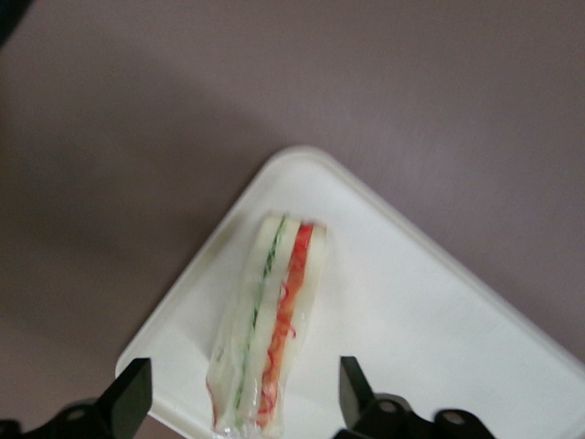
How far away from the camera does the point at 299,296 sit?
22.9cm

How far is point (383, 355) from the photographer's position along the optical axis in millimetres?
294

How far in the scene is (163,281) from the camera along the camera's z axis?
0.285 metres

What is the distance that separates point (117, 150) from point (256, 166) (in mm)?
104

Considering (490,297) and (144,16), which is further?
(490,297)

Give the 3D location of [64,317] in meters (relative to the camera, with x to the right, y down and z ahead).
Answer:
(-0.192, 0.078, 0.294)

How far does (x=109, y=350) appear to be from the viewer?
0.299 meters

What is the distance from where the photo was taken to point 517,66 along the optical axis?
24.5cm

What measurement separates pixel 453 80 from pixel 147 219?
0.247 m

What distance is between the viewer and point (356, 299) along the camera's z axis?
0.284 m

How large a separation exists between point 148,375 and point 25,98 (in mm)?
234

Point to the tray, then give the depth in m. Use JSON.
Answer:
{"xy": [439, 339], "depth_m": 0.290}

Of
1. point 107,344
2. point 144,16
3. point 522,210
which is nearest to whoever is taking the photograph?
point 144,16

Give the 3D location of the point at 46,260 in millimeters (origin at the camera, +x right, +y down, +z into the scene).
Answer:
(-200, 29, 283)

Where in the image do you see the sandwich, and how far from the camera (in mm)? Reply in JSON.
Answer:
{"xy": [270, 320], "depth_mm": 209}

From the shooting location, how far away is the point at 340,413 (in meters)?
0.308

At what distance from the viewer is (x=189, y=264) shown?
0.921ft

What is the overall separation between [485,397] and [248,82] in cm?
32.1

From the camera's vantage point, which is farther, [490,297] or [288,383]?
[288,383]
